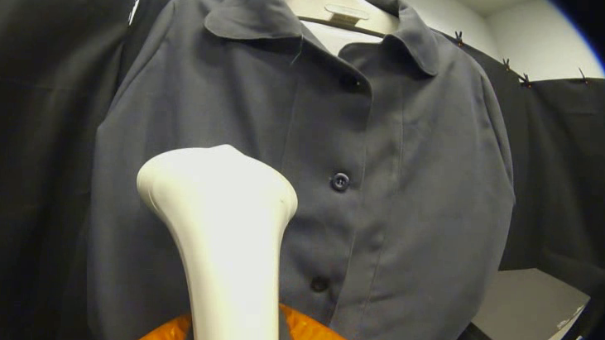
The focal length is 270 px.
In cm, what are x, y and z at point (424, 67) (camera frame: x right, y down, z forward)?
(13.4, -12.4, 24.7)

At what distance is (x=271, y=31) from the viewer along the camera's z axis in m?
0.22

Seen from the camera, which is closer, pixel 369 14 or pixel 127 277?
pixel 127 277

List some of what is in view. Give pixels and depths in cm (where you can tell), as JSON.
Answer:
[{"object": "dark grey buttoned shirt", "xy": [391, 165], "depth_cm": 24.3}, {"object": "pale hanger", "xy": [337, 3]}, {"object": "cream-white garment steamer", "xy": [225, 264], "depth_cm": 10.0}]

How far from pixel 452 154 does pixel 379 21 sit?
192 mm

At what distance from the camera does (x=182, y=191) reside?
10.8 centimetres

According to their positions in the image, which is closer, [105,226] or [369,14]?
[105,226]

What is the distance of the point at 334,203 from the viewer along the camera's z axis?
0.742ft

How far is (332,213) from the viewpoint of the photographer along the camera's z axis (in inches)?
8.85

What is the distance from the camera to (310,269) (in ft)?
0.71

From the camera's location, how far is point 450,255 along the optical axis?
0.24 meters

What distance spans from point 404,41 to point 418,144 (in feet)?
0.39

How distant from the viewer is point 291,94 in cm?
23.3

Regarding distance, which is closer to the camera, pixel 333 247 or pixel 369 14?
pixel 333 247

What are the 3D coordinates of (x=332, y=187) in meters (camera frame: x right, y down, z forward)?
(0.026, 0.016, 0.229)

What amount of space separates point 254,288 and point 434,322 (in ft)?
0.84

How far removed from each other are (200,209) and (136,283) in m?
0.14

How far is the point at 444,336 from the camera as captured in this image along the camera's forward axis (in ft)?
0.75
